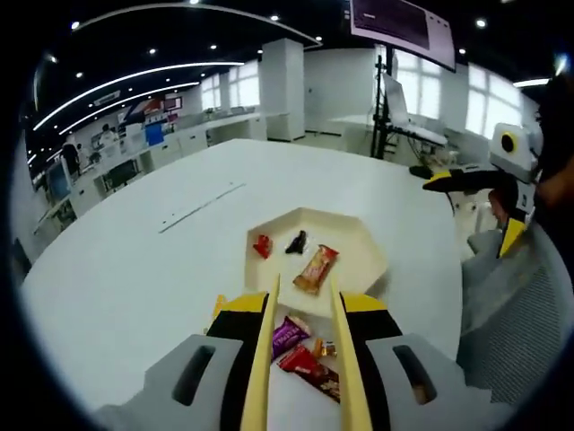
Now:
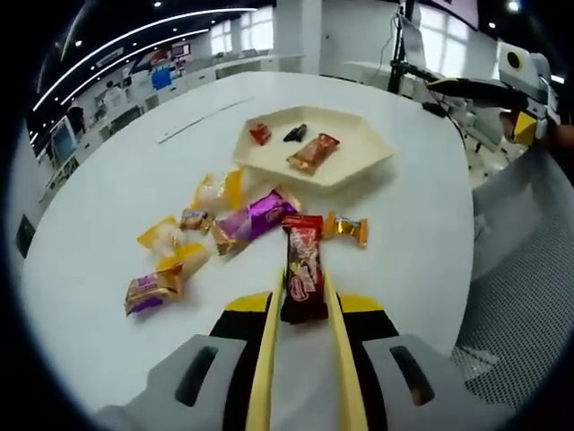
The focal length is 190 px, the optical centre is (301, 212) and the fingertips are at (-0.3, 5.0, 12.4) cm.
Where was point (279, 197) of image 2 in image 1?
[293, 326]
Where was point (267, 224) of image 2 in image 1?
[285, 349]
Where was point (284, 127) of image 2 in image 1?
[284, 233]
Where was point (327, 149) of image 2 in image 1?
[329, 264]
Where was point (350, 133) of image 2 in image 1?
[348, 238]
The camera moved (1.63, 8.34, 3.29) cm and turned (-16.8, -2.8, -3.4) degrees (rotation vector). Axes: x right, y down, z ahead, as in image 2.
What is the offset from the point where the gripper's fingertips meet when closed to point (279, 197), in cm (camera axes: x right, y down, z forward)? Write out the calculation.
Match in image 1: (293, 326)
Lens distortion: too large to triangulate
Depth ~ 18.1 cm
Right of the camera = (x - centre x) * depth / focal length = (279 - 301) * 18.1 / 190 = -2.1 cm
Down from the camera = (y - centre y) * depth / focal length = (197 - 212) * 18.1 / 190 = -1.4 cm
From the fingertips = (right, down, depth) - fingertips = (-2.1, -1.4, 18.1) - (-0.3, 5.0, 12.4) = (-1.8, -6.4, 5.7) cm
Is that point where the fingertips would close? no
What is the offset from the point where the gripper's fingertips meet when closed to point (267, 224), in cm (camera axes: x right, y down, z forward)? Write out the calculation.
Match in image 1: (285, 349)
Lens distortion: too large to triangulate
Depth ~ 17.2 cm
Right of the camera = (x - centre x) * depth / focal length = (267 - 301) * 17.2 / 190 = -3.1 cm
Down from the camera = (y - centre y) * depth / focal length = (224 - 212) * 17.2 / 190 = 1.1 cm
From the fingertips = (right, down, depth) - fingertips = (-3.1, 1.1, 17.2) - (-0.3, 5.0, 12.4) = (-2.8, -3.9, 4.8) cm
Is that point where the fingertips would close? no
